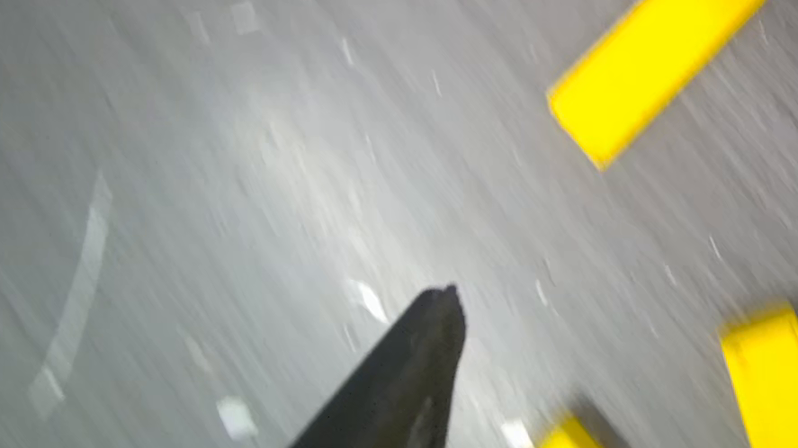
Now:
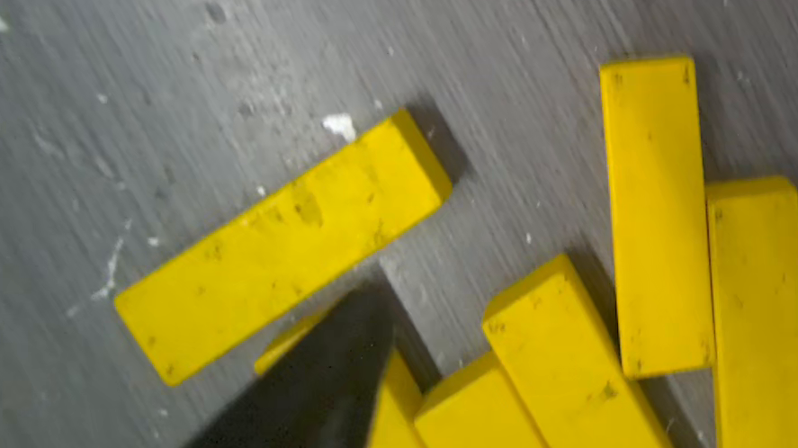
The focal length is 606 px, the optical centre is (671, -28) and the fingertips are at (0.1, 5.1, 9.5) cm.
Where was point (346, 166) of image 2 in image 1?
out of view
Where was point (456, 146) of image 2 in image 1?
[616, 435]
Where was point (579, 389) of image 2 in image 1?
out of view
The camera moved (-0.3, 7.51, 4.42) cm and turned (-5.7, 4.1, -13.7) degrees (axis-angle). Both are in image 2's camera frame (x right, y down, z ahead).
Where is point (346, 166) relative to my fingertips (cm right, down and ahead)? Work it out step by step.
In image 1: out of view, so can't triangulate
Depth ≈ 17.4 cm
Right of the camera ≈ -9.3 cm
Down from the camera ≈ 5.2 cm
From the fingertips = (right, down, depth) − fingertips = (-9.3, 5.2, 17.4) − (0.1, 5.1, 9.5) = (-9.4, 0.1, 7.9) cm
Between the fingers? no
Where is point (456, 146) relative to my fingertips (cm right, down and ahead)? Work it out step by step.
In image 1: (616, 435)
Lens distortion: small, but non-square pixels can throw off triangulation
Depth ≈ 19.1 cm
Right of the camera ≈ -6.8 cm
Down from the camera ≈ 5.1 cm
From the fingertips = (right, down, depth) − fingertips = (-6.8, 5.1, 19.1) − (0.1, 5.1, 9.5) = (-6.9, 0.0, 9.6) cm
Between the fingers? no
